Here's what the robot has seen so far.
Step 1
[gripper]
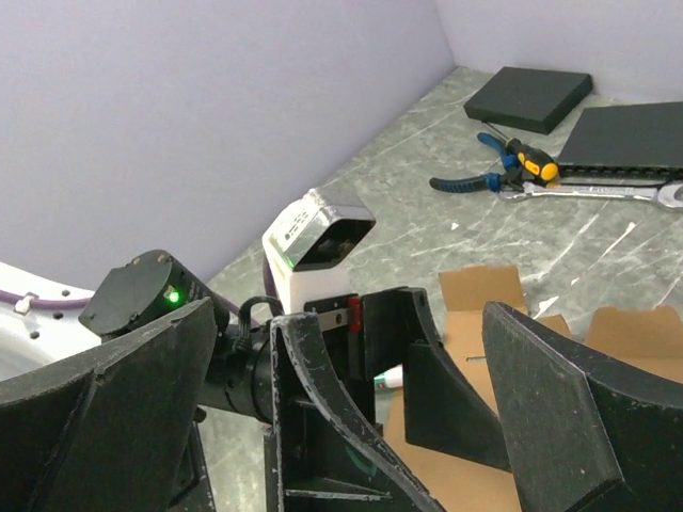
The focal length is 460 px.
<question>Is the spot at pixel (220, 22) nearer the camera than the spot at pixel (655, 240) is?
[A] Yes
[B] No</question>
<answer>[B]</answer>
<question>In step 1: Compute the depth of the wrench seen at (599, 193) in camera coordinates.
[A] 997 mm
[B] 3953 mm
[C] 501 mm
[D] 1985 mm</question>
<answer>[C]</answer>
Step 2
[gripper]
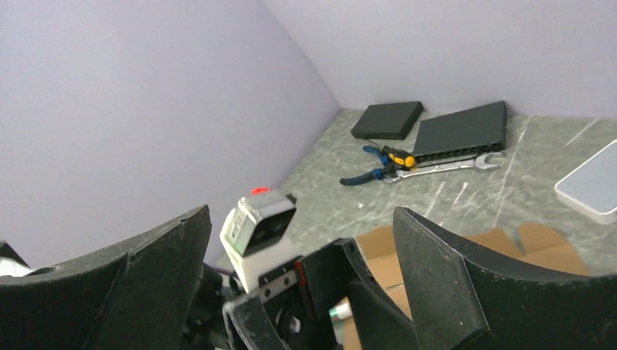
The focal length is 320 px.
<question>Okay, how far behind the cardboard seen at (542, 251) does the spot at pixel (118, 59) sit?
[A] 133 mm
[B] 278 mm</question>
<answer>[B]</answer>
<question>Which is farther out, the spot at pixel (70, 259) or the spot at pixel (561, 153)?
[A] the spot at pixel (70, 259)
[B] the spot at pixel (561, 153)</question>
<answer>[A]</answer>
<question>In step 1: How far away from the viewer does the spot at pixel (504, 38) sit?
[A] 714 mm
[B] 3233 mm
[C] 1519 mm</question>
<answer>[A]</answer>
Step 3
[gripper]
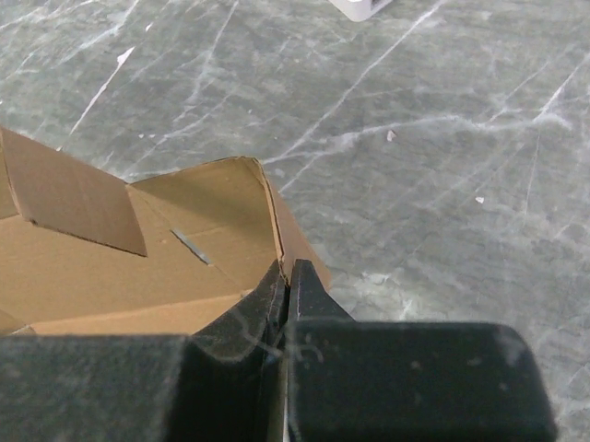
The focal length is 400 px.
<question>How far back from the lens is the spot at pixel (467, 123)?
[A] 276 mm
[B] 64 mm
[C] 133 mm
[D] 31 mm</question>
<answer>[A]</answer>
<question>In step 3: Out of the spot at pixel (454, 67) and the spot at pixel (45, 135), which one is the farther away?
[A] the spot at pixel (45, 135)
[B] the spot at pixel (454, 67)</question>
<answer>[A]</answer>
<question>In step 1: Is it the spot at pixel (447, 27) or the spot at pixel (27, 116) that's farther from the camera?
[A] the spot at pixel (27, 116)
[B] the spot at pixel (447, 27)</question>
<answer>[B]</answer>
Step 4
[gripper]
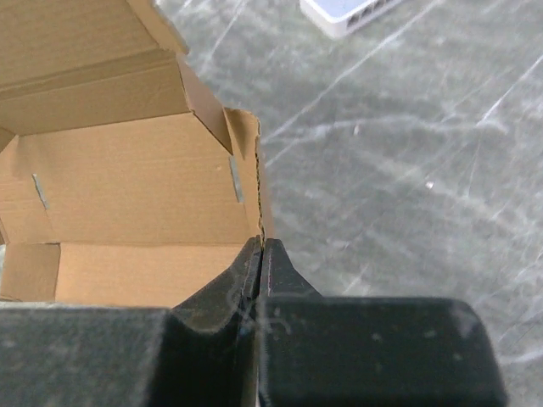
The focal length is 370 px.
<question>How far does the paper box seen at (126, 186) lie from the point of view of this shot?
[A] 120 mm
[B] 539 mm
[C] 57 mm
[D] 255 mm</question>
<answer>[D]</answer>
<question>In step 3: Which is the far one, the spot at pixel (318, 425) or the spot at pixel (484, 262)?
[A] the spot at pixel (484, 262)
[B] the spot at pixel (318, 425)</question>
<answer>[A]</answer>
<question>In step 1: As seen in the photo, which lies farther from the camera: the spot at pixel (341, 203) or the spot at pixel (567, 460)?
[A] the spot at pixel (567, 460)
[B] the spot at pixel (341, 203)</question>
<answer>[B]</answer>
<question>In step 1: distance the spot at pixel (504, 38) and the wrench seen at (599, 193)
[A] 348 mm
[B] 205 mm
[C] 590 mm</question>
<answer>[A]</answer>
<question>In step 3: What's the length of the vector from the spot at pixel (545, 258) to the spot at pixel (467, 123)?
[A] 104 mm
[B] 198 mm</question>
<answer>[A]</answer>
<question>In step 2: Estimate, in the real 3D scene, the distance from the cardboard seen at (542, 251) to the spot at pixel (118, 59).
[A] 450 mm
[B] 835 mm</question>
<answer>[B]</answer>
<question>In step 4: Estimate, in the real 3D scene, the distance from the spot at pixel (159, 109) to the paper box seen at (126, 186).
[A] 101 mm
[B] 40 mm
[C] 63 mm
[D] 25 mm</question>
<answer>[C]</answer>
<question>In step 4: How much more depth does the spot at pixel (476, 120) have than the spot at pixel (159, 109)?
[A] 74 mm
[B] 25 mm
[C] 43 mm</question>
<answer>[A]</answer>
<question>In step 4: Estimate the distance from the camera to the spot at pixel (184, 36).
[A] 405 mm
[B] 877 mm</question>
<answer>[A]</answer>
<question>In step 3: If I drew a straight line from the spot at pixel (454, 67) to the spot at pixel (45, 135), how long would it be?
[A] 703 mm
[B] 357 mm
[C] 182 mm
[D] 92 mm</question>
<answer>[B]</answer>
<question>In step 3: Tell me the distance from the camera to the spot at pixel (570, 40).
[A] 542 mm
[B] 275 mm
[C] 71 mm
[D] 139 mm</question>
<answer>[B]</answer>
